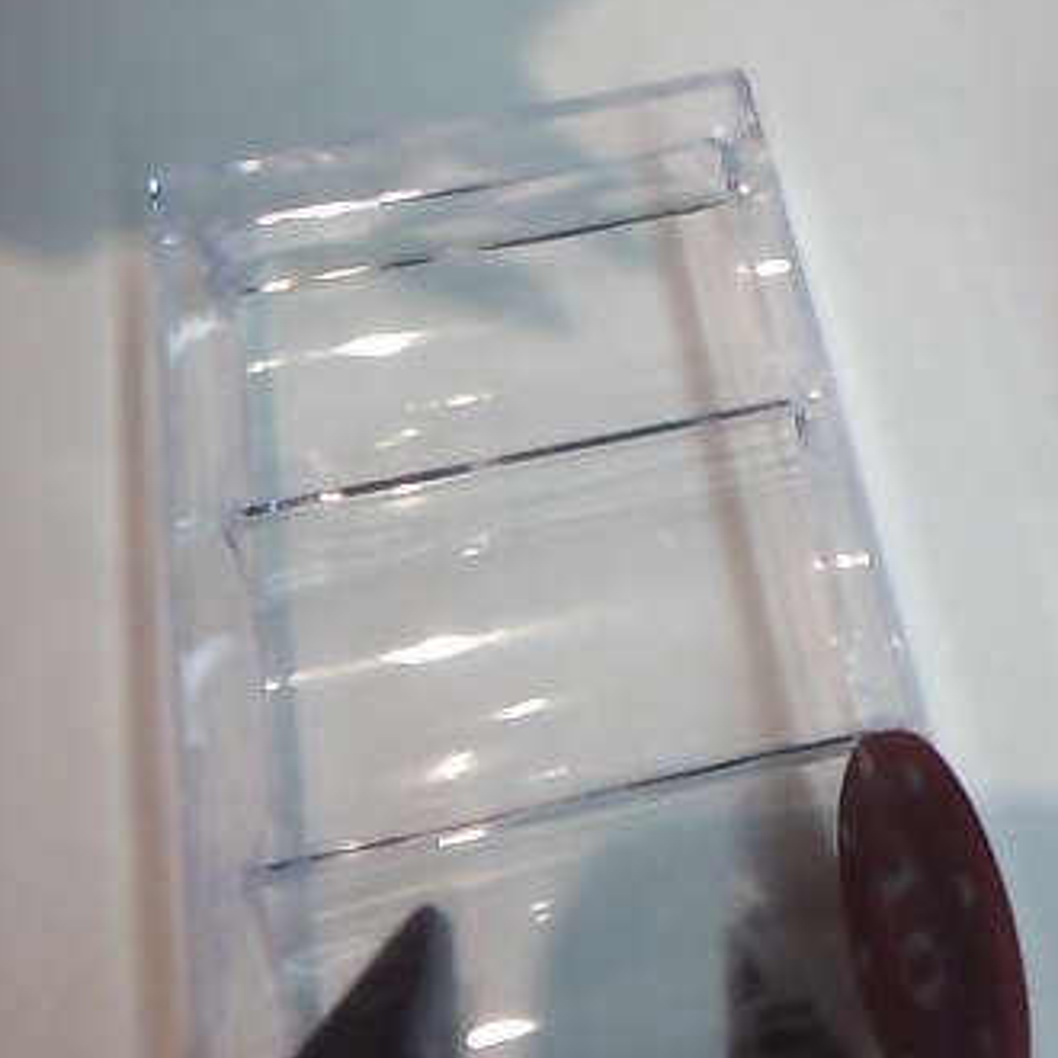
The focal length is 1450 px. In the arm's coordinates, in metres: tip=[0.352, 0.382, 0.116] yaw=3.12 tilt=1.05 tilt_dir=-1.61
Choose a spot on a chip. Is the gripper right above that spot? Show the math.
Chip: pixel (931, 950)
Going straight down, the gripper lands at: (627, 995)
Gap right in the image ≈ 0.029 m
Gap up in the image ≈ 0.003 m
Image right, in the arm's axes = (cos(yaw), sin(yaw)) = (cos(3.12), sin(3.12)) = (-1.000, 0.022)
Image up, in the arm's axes = (-sin(yaw), cos(yaw)) = (-0.022, -1.000)
Move = gap right × image right + gap up × image up = 0.029 × (-1.000, 0.022) + 0.003 × (-0.022, -1.000) = (-0.029, -0.002) m
Target = tip + move = (0.352, 0.382) + (-0.029, -0.002) = (0.323, 0.380) m
Distance to move = √((-0.029)² + (-0.002)²) = 0.029 m
Lined up (within 0.02 m)? 0.029 ≥ 0.02, so no
